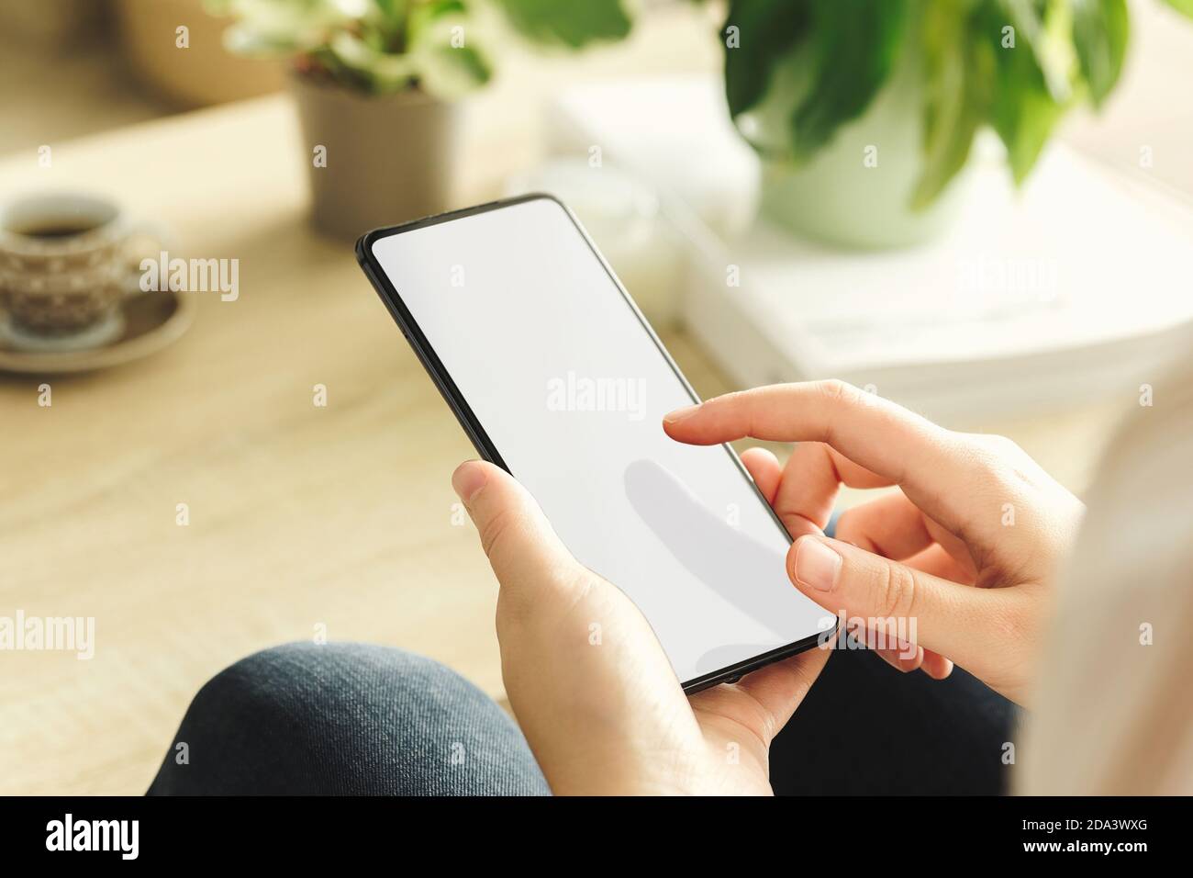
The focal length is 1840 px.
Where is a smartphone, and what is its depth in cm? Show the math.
Pixel: (593, 428)
Edge pixels: (429, 219), (775, 660)
Span in the image = sqrt((775 - 429)^2 + (660 - 219)^2) = 561 px
Physical span: about 14.5 cm
Distance from the camera = focal length * physical span / span in the image = 1840 * 14.5 / 561 = 47.6 cm
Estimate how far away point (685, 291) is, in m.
0.638
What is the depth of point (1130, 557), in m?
0.278
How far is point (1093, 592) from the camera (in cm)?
28.0
